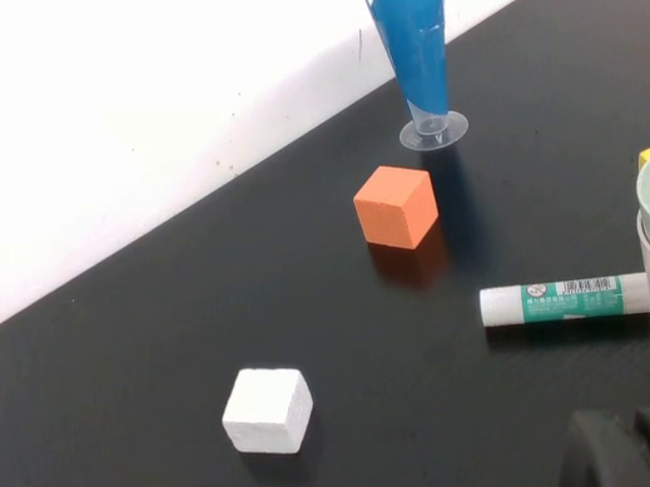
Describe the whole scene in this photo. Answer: A dark tabletop holds an orange cube, a white cube and a white tube with a green label lying on its side. A blue vessel with a clear round base stands near the top, and a pale rounded object is cut off at the right edge. A bright white area fills the upper left, and a blurry dark shape shows at the lower right.
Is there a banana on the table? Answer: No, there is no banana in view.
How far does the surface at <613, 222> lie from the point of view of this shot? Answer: In camera coordinates, the surface at <613, 222> has a depth of 458mm.
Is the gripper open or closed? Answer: It can't be told from this photo, because too little of the gripper is clearly visible.
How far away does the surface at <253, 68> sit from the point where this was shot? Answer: From the look of it, the surface at <253, 68> is 616mm from the camera.
